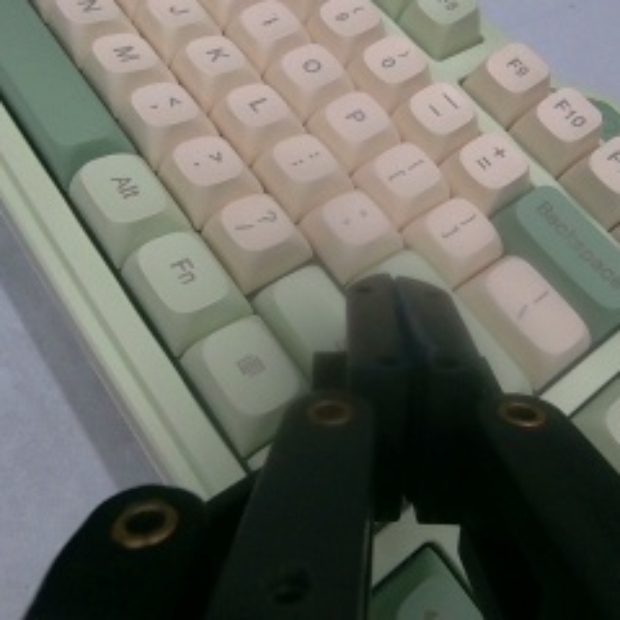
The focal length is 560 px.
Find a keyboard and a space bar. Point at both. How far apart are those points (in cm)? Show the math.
Keyboard: pixel (241, 153), depth ≈ 12.9 cm
Space bar: pixel (73, 133), depth ≈ 12.0 cm
Gap across the image ≈ 3.4 cm
Depth gap = 12.9 - 12.0 = 0.9 cm
Distance = √(gap across the image² + depth gap²) = √(3.4² + 0.9²) = 3.5 cm
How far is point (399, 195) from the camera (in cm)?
12.7
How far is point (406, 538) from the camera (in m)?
0.09
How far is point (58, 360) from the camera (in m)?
0.12
